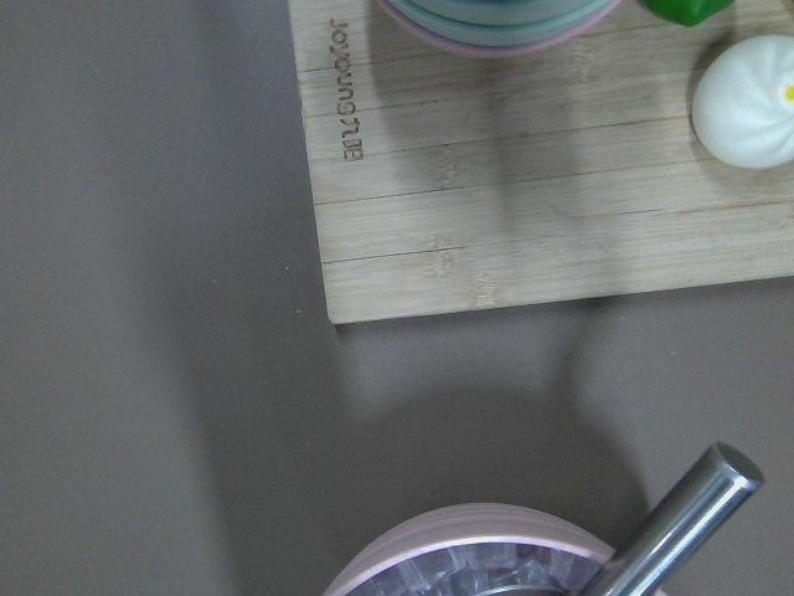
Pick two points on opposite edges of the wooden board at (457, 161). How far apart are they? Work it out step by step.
True size: about 20.7 cm
Edges: (309, 161), (716, 161)
Apparent size = 716 - 309 = 407 px
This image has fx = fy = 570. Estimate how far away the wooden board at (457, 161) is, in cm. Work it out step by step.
Distance from the camera = focal length * true size / apparent size = 570 * 20.7 / 407 = 29.0 cm
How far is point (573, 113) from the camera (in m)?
0.29
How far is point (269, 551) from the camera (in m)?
0.34
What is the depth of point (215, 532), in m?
0.34
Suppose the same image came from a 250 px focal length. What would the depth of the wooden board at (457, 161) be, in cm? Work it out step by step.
Distance from the camera = focal length * true size / apparent size = 250 * 20.7 / 407 = 12.7 cm
